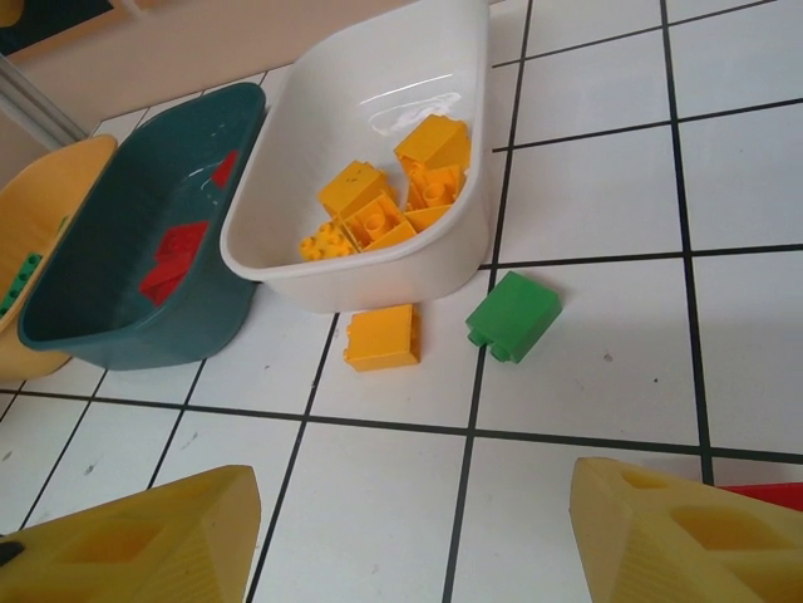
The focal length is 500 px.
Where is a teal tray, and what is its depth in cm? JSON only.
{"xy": [84, 310], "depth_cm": 38.8}
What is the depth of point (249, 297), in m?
0.349
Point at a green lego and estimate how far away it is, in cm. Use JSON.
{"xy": [517, 313], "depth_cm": 25.1}
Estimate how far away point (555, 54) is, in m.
0.375
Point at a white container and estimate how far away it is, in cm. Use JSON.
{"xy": [358, 93], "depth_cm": 41.4}
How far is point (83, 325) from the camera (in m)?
0.382
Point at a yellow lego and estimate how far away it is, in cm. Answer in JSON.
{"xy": [383, 336], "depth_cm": 27.6}
